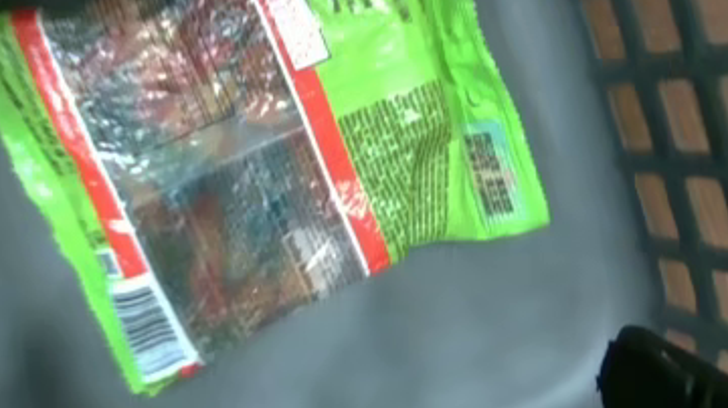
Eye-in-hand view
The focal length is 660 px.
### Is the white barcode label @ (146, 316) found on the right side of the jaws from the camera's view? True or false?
False.

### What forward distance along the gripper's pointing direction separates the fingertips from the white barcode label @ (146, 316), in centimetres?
Approximately 9.8 centimetres.

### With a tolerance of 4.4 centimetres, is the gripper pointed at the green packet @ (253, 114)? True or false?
True.

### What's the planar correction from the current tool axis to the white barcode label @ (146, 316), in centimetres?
4.4 centimetres left, then 7.8 centimetres down.

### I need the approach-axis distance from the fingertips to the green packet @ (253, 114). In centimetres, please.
Approximately 12.9 centimetres.

